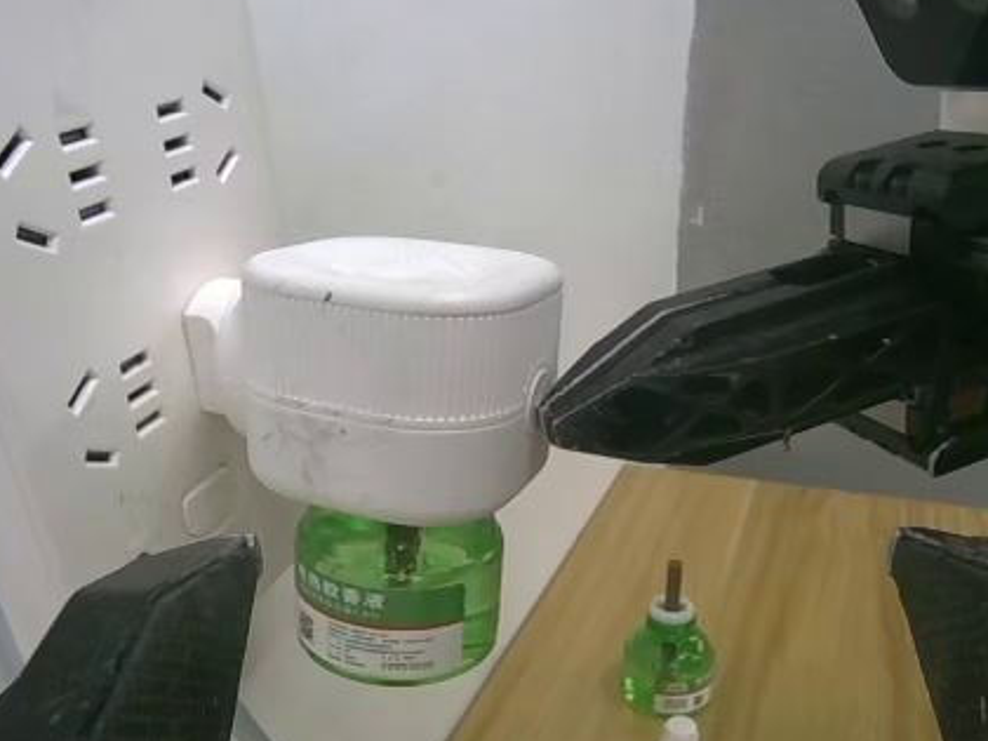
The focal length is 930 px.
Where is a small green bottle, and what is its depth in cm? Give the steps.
Pixel: (398, 601)
Edges: (298, 592), (497, 606)
Size in pixels = √((497 − 298)² + (606 − 592)²) = 199 px
True size ≈ 3.7 cm
Distance from the camera = focal length × true size ÷ size in pixels = 930 × 3.7 ÷ 199 = 17.3 cm
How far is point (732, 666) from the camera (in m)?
0.455
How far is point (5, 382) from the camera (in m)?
0.151
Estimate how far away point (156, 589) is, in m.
0.079
